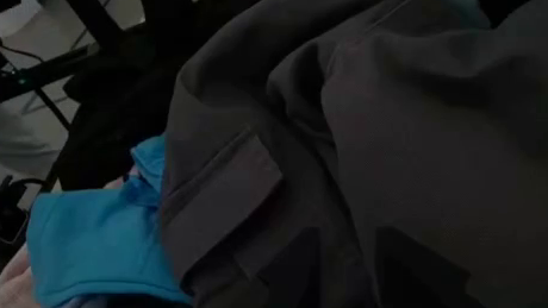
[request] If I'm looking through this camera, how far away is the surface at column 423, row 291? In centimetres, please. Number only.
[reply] 6.7
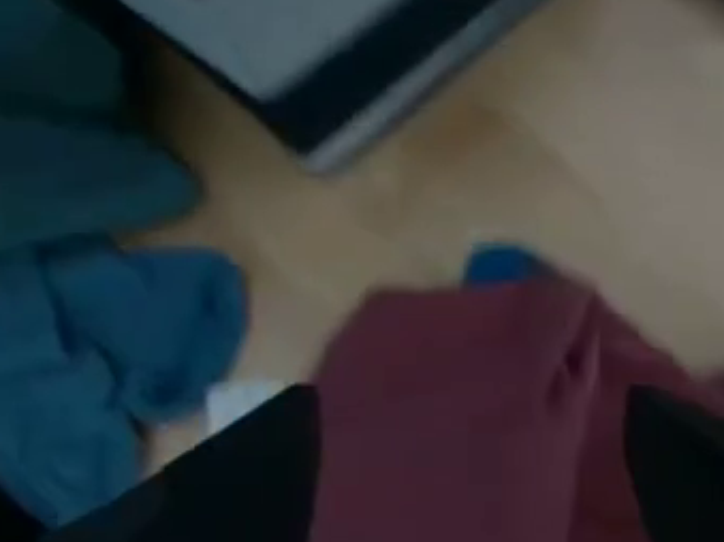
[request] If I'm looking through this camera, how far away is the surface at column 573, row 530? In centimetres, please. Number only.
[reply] 26.5
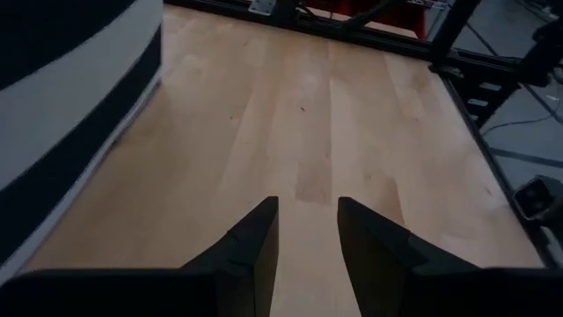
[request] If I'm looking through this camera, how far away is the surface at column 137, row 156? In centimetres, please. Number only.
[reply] 31.9
